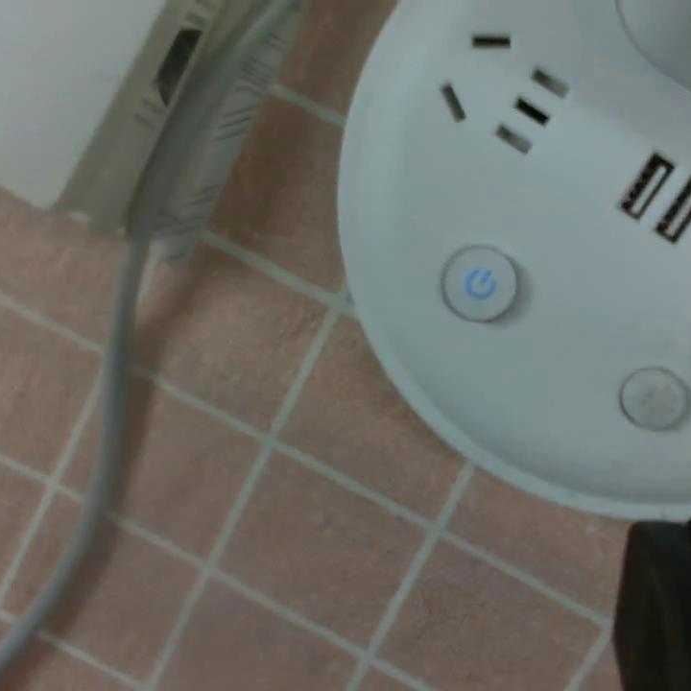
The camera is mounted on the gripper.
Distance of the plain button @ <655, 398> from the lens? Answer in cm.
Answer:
18cm
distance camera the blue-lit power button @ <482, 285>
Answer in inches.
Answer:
7in
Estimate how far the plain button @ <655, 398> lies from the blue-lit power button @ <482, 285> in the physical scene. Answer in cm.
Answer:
4cm
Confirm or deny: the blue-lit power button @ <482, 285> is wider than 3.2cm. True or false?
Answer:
False
